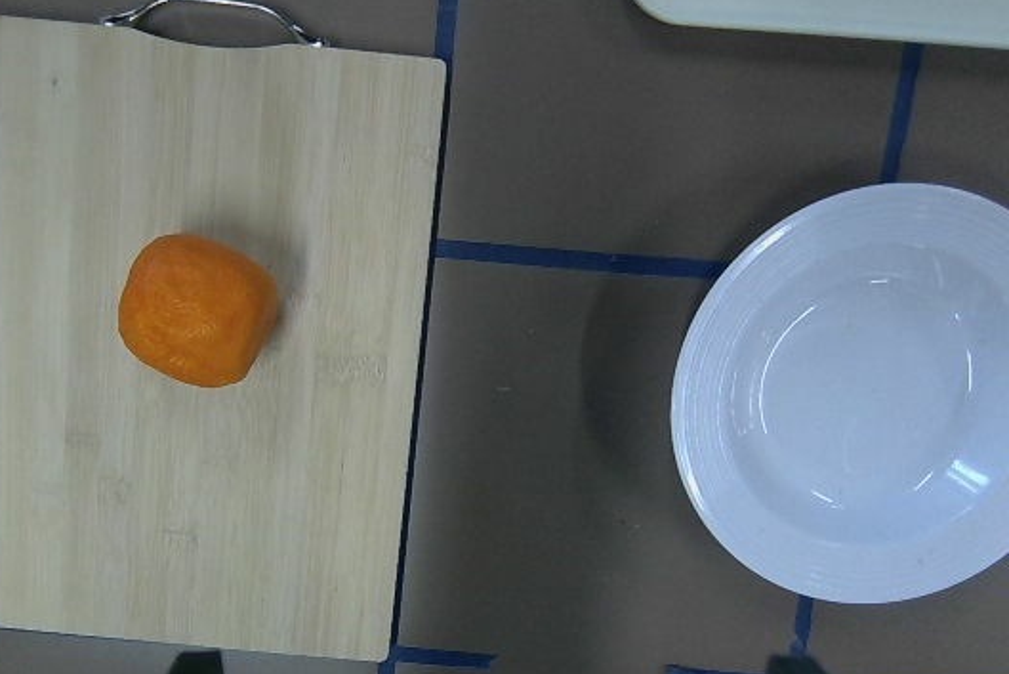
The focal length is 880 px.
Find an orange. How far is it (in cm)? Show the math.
Pixel: (197, 302)
Edge pixels: (128, 275), (263, 343)
Apparent span = sqrt((263 - 128)**2 + (343 - 275)**2) = 151 px
True span ~ 7.1 cm
Distance from the camera = focal length * true span / apparent span = 880 * 7.1 / 151 = 41.4 cm
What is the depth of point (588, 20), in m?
0.45
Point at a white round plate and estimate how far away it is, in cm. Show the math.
Pixel: (842, 401)
Edge pixels: (840, 195), (840, 600)
Apparent span = 600 - 195 = 405 px
True span ~ 21.8 cm
Distance from the camera = focal length * true span / apparent span = 880 * 21.8 / 405 = 47.4 cm
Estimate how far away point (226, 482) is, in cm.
49.8
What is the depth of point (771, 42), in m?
0.45
